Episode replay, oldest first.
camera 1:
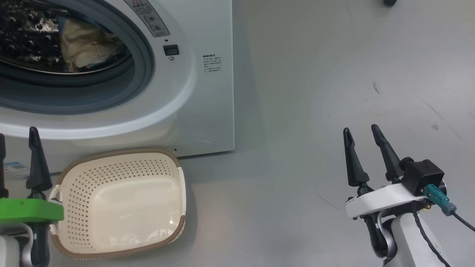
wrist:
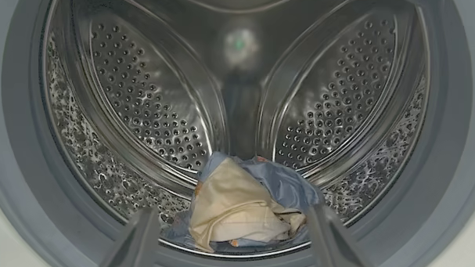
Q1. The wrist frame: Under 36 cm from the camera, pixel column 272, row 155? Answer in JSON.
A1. {"value": false}

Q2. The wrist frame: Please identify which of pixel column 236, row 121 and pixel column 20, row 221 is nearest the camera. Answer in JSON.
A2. {"value": "pixel column 20, row 221"}

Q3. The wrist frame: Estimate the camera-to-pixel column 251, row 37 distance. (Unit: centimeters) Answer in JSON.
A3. {"value_cm": 54.2}

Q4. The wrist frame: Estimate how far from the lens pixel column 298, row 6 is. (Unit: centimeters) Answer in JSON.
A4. {"value_cm": 52.6}

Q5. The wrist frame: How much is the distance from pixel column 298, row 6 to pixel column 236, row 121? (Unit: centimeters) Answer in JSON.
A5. {"value_cm": 18.0}

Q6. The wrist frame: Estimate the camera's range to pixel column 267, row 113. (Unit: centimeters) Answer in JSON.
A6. {"value_cm": 58.4}

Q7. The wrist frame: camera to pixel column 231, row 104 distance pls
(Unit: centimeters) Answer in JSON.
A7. {"value_cm": 57.9}

